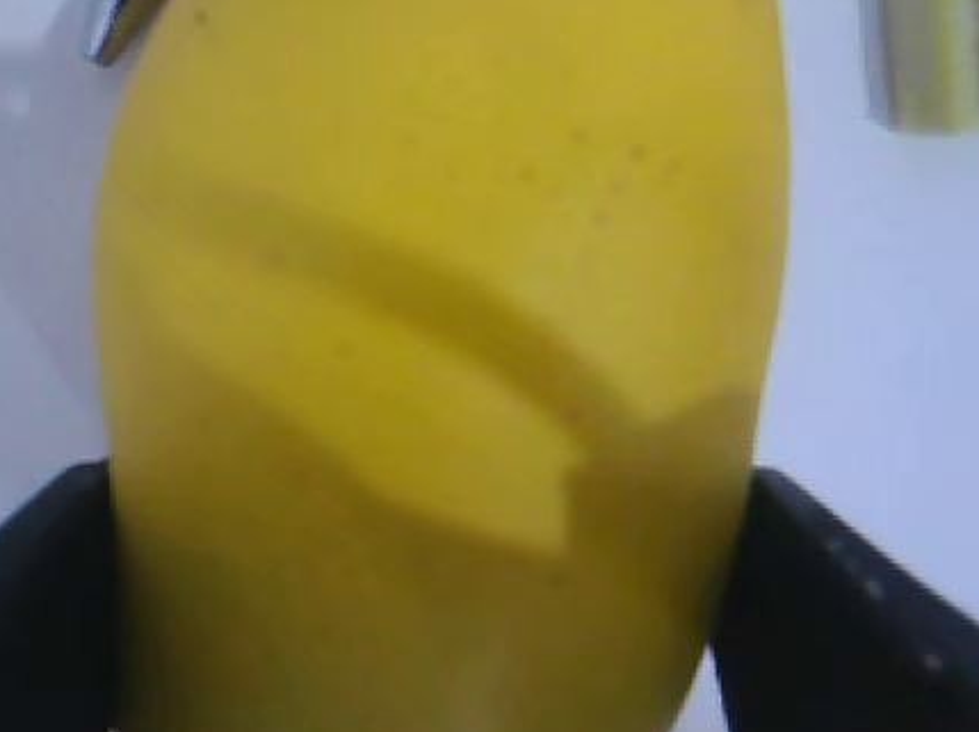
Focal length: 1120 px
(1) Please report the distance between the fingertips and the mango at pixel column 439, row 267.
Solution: about 5.0 cm
